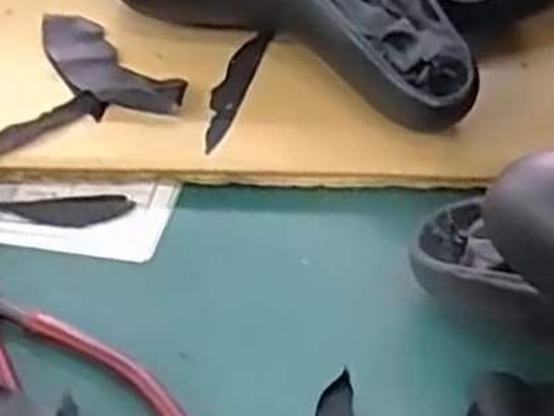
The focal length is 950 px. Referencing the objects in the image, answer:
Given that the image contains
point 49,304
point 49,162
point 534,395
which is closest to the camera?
point 534,395

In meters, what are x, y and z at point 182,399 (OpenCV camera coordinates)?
(-0.038, 0.078, 0.397)

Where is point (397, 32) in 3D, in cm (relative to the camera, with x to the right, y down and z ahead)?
(5.8, -8.5, 45.4)

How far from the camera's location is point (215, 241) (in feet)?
1.502

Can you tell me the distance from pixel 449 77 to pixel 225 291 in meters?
0.147

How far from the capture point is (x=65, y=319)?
0.428 m

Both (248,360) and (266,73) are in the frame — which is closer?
(248,360)

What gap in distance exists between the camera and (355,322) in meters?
0.417

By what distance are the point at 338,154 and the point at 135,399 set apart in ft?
0.512

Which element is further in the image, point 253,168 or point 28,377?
point 253,168

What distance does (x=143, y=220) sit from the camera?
1.544 ft

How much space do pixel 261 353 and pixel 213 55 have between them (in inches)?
7.58

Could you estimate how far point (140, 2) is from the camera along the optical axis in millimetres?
522

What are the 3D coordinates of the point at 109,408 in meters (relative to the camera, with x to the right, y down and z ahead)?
(-0.067, 0.080, 0.393)

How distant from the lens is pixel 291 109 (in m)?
0.492

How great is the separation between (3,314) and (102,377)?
0.192 feet

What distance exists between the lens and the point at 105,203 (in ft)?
1.574

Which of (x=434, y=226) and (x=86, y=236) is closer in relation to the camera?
(x=434, y=226)

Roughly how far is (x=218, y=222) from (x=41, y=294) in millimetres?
87

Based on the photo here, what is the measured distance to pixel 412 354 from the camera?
40.5 centimetres

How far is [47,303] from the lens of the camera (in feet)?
1.433

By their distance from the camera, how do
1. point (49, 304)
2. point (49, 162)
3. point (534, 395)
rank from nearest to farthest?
point (534, 395), point (49, 304), point (49, 162)

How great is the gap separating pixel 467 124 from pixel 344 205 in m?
0.076
